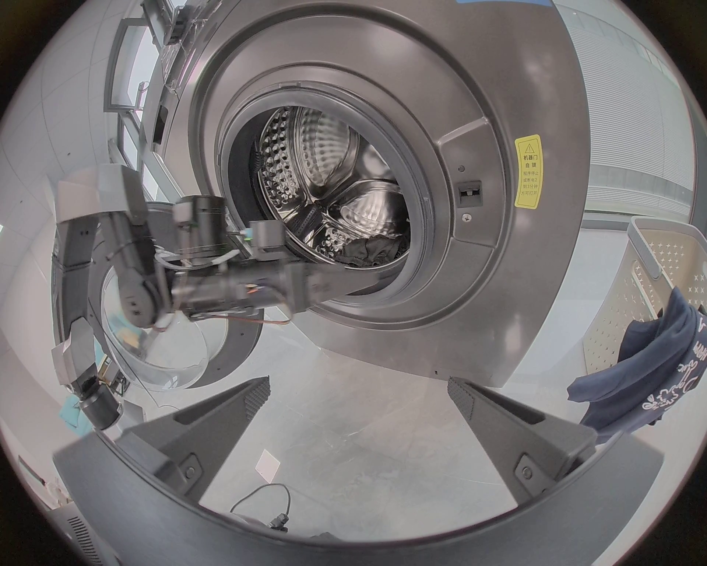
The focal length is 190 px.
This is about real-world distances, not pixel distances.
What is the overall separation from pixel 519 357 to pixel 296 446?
1.957 feet

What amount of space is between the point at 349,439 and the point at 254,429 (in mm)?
358

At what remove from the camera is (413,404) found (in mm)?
423

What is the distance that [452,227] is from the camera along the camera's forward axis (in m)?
0.16

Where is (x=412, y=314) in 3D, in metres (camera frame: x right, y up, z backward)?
(0.088, -0.049, -0.281)

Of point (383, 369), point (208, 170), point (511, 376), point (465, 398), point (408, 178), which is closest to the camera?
point (465, 398)

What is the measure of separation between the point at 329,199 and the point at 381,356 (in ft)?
1.55

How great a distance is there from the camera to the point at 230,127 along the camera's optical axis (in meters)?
0.16

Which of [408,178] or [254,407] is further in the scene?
[408,178]

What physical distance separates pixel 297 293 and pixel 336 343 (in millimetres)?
398

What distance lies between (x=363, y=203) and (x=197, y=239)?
1.468 feet

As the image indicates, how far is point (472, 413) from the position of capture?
70 millimetres

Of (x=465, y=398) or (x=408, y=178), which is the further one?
(x=408, y=178)

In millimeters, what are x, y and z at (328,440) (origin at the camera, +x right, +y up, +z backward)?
(-69, -429, -427)

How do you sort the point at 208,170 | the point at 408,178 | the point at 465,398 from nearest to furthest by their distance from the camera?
the point at 465,398 < the point at 408,178 < the point at 208,170

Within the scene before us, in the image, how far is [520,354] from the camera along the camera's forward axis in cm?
23.2

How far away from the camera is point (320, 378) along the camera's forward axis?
58.5cm

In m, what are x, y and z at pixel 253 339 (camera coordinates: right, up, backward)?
(-0.244, -0.139, -0.422)

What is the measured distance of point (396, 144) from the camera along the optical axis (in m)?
0.13

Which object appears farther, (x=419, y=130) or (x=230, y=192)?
(x=230, y=192)

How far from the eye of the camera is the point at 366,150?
386mm

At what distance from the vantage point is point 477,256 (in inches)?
6.50

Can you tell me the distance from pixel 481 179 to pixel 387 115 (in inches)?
3.38
